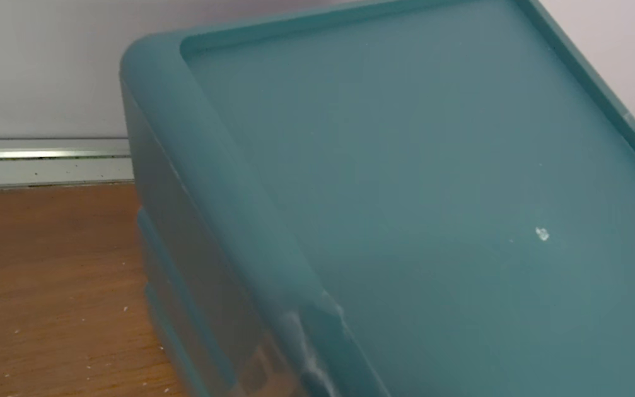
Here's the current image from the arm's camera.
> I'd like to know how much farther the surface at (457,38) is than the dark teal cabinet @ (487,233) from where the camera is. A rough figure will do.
4cm
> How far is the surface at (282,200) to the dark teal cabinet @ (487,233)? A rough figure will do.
7cm
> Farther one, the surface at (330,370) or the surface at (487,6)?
the surface at (487,6)
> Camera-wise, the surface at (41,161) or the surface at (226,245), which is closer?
the surface at (226,245)
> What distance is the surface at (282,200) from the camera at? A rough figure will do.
11cm
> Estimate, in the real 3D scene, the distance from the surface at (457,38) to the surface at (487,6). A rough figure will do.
3cm
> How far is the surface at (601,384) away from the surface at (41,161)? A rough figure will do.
38cm
